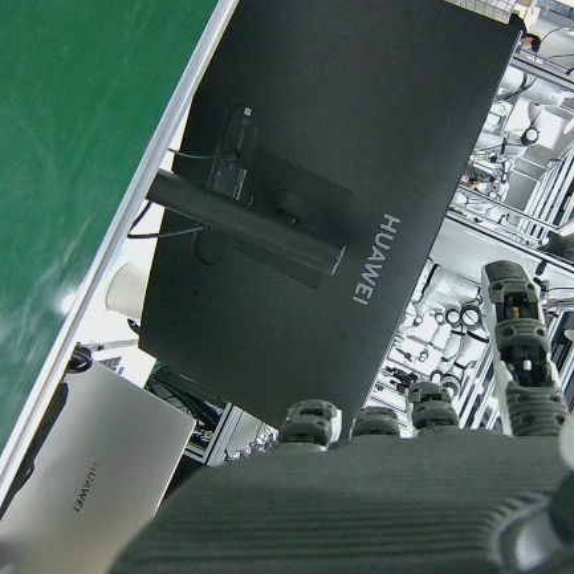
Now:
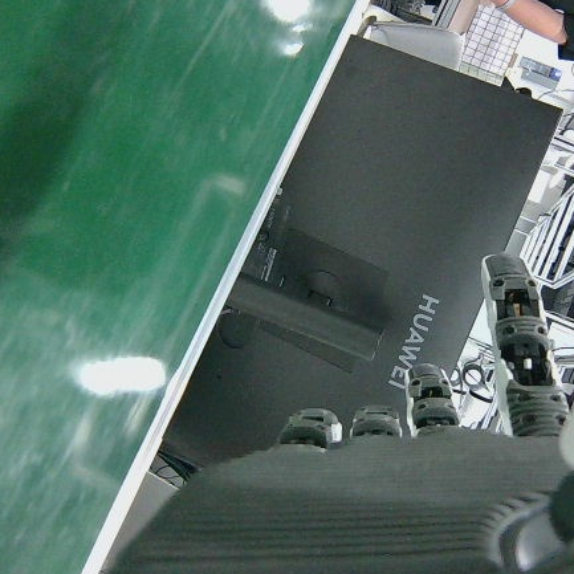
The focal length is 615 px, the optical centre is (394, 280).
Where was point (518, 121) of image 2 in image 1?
[475, 45]
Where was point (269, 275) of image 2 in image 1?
[240, 194]
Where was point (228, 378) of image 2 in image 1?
[204, 294]
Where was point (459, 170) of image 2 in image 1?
[420, 91]
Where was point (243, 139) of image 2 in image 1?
[147, 27]
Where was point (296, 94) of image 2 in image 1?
out of view
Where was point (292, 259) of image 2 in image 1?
[260, 178]
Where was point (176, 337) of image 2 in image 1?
[97, 211]
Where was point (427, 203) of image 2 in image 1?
[389, 124]
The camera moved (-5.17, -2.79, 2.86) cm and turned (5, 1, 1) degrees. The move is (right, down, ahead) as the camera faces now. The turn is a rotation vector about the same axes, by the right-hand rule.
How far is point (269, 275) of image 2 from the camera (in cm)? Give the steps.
Same point in image 1: (240, 194)
Lens distortion: small
Without the rotation = (240, 194) rotated by (-5, -1, -1) degrees = (229, 251)
Disparity in x = 229 − 269 = -40 px
Pixels from centre = 229 − 394 = -165 px
Depth = (focal length × move right − pixels from centre × move ahead) / disparity = (615 × (-5.17) − (-165) × 2.86) / (-40) = (-3179.55 − (-471.9)) / (-40) = -2707.65 / (-40) = 67.7 cm
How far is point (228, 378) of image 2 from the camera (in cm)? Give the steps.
Same point in image 1: (204, 294)
Lens distortion: small
Without the rotation = (204, 294) rotated by (-5, -1, -1) degrees = (192, 352)
Disparity in x = 192 − 228 = -36 px
Pixels from centre = 192 − 394 = -202 px
Depth = (focal length × move right − pixels from centre × move ahead) / disparity = (615 × (-5.17) − (-202) × 2.86) / (-36) = (-3179.55 − (-577.72)) / (-36) = -2601.83 / (-36) = 72.3 cm
